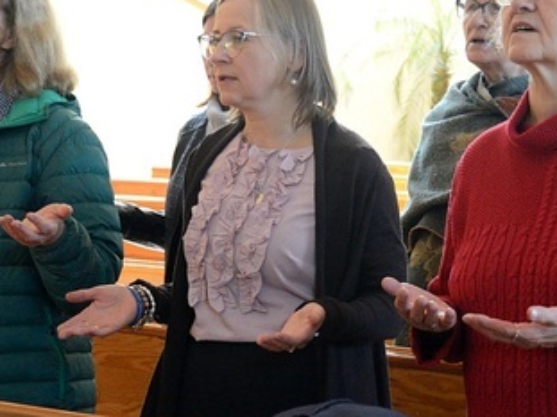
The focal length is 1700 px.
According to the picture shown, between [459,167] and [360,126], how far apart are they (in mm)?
8364

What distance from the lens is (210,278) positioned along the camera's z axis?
9.01 feet

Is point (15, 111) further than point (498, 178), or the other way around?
point (15, 111)

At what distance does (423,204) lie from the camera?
148 inches

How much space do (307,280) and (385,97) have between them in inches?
320

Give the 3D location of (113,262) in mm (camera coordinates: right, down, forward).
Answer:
(-295, 96, 3051)

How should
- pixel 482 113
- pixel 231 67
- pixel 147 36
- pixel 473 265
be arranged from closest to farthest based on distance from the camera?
pixel 473 265, pixel 231 67, pixel 482 113, pixel 147 36

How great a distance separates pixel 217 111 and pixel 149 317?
3.88ft

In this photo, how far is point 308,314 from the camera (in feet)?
8.24

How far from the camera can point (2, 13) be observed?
3.14 m

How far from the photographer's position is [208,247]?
2.77 meters

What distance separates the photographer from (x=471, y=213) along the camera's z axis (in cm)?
241

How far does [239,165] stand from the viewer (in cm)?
283

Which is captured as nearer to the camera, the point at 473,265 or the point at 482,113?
the point at 473,265

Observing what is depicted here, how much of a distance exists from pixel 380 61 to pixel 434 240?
711cm

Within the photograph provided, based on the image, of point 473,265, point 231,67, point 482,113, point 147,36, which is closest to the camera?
point 473,265

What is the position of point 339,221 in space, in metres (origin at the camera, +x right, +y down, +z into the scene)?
(0.10, 0.02, 2.69)

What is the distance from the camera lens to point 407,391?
3.34 m

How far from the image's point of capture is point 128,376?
400 centimetres

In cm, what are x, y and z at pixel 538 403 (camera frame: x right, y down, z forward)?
(34, 26, 226)

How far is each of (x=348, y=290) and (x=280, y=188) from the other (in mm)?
205

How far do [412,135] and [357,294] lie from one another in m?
7.97
